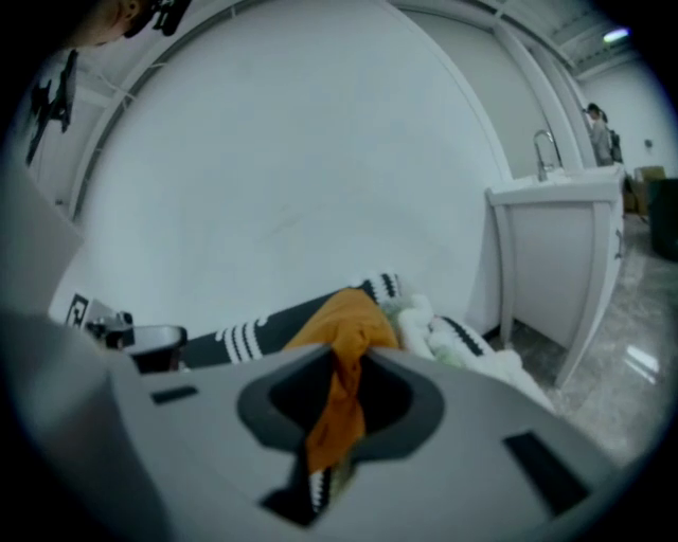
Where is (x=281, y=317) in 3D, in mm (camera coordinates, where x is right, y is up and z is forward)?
(-240, -196, 575)

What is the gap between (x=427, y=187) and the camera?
0.52 m

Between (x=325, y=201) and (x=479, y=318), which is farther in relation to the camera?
(x=479, y=318)

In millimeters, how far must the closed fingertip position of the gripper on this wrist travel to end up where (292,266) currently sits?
507

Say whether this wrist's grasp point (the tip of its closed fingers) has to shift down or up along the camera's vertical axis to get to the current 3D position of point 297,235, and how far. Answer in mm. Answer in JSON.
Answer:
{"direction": "up", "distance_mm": 163}

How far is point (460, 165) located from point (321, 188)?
56.5 centimetres

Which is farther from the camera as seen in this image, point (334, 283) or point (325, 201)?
point (334, 283)

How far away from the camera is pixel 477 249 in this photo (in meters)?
0.56

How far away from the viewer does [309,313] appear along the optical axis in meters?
0.56

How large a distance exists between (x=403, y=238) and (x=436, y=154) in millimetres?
369

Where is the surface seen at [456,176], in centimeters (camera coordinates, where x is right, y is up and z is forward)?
(44.5, 35.6, 50.4)

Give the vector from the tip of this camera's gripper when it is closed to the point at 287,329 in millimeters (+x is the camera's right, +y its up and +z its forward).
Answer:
(-202, -186, 449)

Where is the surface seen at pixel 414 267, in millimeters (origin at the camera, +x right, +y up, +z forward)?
(271, -4, 578)

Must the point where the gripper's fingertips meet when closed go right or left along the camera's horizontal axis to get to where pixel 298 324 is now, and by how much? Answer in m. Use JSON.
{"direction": "left", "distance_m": 0.160}

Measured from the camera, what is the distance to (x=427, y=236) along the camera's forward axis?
1.820 ft

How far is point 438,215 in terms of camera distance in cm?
53.8

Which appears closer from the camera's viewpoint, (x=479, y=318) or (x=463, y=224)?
(x=463, y=224)

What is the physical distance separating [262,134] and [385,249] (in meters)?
0.65

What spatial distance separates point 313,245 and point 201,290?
0.59m

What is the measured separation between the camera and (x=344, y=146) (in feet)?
1.60

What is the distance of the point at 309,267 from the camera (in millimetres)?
578

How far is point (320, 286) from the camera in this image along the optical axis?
59.2cm

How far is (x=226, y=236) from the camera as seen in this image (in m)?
0.55

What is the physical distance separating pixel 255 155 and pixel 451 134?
784 mm

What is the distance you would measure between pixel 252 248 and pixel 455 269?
81.5cm
